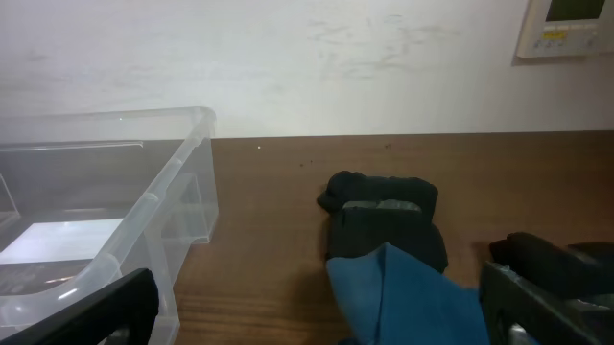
**Question:** Give the along-axis distance from the fingertip plane to the black garment at column 574, row 277.
(a) 11 cm (b) 24 cm (c) 5 cm (d) 2 cm
**Answer:** a

**Question:** How much approach distance remains between the fingertips and the blue cloth at column 404, row 305?
(a) 2 cm (b) 13 cm (c) 7 cm (d) 4 cm
**Answer:** c

**Question:** Is the black garment at column 574, row 277 right of the gripper or left of it?
(a) right (b) left
**Answer:** a

**Question:** How far should I advance the hand so its fingertips are level with the container at column 109, row 196?
(a) 31 cm (b) 18 cm
**Answer:** a

**Question:** lateral offset of the blue cloth at column 404, row 305 from the gripper fingers?
(a) left 6 cm (b) right 6 cm
**Answer:** b

